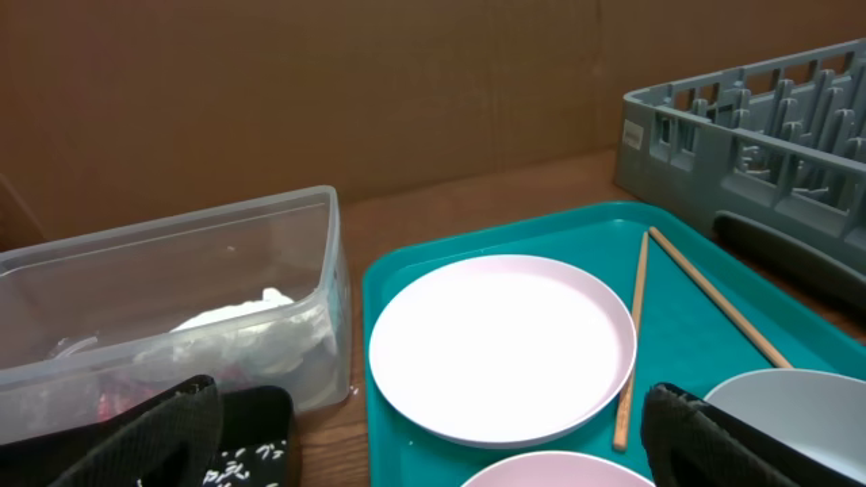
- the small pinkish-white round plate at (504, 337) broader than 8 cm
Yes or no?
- Yes
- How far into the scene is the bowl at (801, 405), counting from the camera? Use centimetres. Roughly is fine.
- 22 cm
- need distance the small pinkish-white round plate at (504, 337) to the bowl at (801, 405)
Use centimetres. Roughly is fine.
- 18 cm
